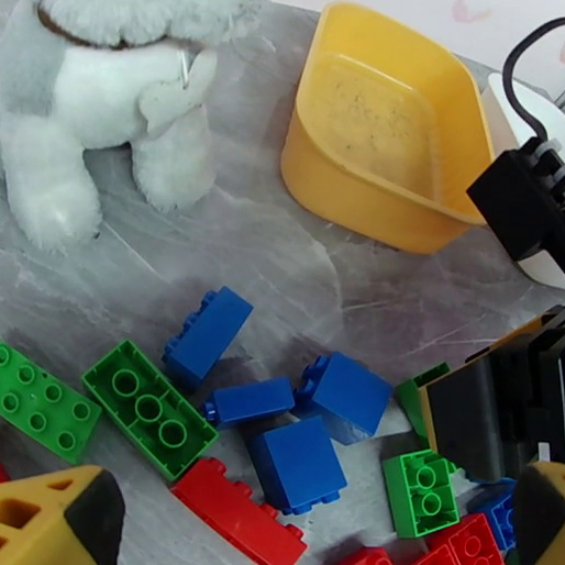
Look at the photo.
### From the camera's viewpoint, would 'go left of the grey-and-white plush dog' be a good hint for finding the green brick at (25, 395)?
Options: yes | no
yes

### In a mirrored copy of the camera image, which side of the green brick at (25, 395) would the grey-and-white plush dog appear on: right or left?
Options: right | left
left

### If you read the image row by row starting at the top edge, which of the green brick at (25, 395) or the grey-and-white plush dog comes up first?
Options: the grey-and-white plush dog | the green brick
the grey-and-white plush dog

